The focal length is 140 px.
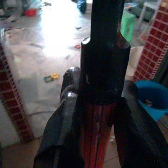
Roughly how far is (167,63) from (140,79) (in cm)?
24.0

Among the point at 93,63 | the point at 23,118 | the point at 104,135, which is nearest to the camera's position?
the point at 93,63

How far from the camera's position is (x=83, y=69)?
7.0 cm

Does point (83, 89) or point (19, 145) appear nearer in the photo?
point (83, 89)

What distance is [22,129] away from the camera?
2.654 feet

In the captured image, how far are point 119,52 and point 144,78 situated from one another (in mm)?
1146

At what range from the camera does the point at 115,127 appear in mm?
80

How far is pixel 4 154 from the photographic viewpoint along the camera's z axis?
83.3 cm

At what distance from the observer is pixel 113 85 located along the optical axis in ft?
0.225

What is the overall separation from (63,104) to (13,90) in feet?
2.011

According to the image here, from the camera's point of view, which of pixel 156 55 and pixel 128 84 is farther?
pixel 156 55

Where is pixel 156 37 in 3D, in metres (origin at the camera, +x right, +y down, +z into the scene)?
(0.484, -0.310, 0.937)

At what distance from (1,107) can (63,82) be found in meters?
0.675

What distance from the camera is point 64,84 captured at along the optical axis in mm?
99

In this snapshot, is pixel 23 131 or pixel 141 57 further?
pixel 141 57

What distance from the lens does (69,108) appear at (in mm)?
68

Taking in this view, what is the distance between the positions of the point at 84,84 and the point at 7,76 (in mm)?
572

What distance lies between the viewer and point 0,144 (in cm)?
82.0

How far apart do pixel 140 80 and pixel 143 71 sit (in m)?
0.079

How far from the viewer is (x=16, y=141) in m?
0.877

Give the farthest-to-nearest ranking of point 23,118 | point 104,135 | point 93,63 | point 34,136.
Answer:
point 34,136 > point 23,118 > point 104,135 > point 93,63

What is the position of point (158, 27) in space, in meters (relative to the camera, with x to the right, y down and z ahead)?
(0.480, -0.365, 0.910)

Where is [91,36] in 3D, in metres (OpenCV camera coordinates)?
(0.003, -0.021, 0.062)
